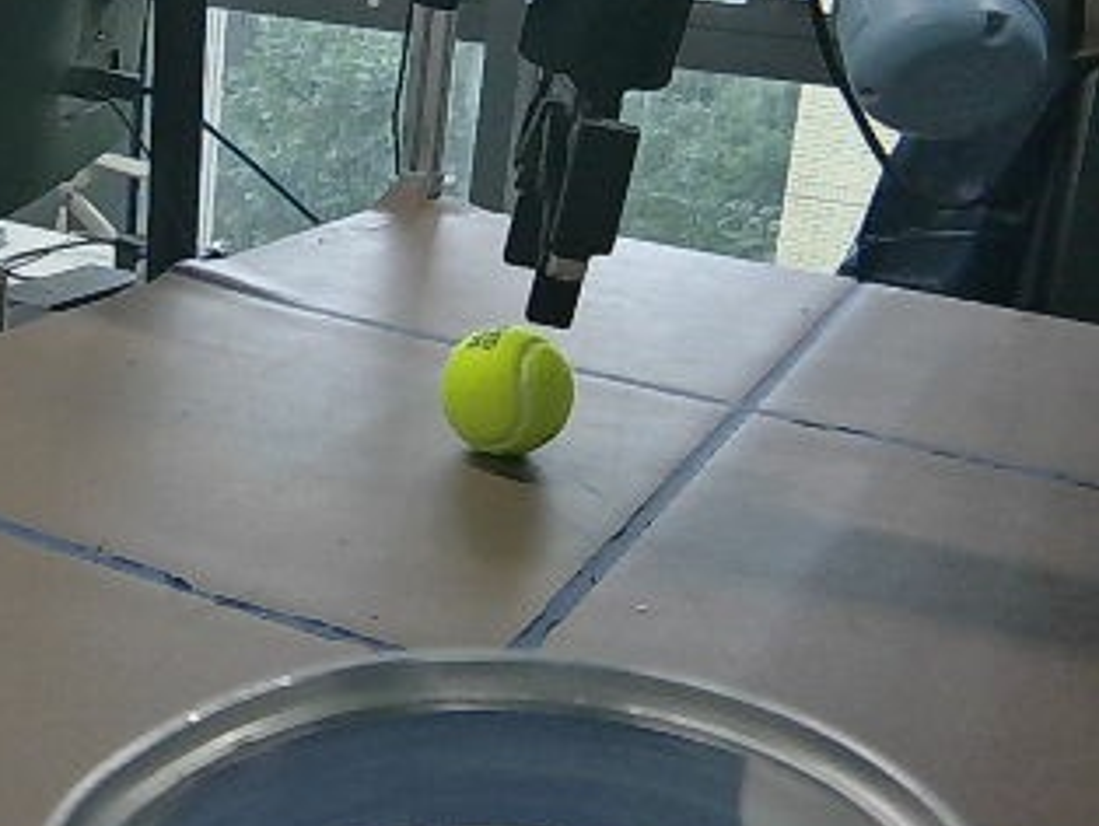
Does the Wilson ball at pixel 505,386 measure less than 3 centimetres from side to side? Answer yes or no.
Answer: no
